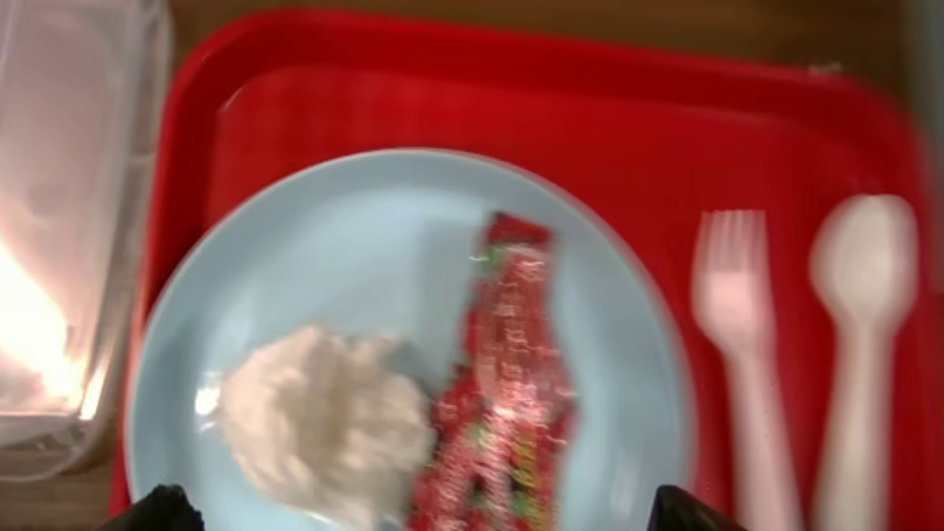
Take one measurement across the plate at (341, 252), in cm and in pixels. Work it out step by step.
Real size: about 19.1 cm
Edge pixels: (133, 389), (687, 389)
Apparent size = 687 - 133 = 554 px
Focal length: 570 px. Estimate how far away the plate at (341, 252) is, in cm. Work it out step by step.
Depth = focal length * real size / apparent size = 570 * 19.1 / 554 = 19.7 cm
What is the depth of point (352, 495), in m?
0.187
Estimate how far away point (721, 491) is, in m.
0.216
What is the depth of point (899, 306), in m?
0.228
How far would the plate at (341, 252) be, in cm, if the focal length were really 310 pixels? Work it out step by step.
Depth = focal length * real size / apparent size = 310 * 19.1 / 554 = 10.7 cm
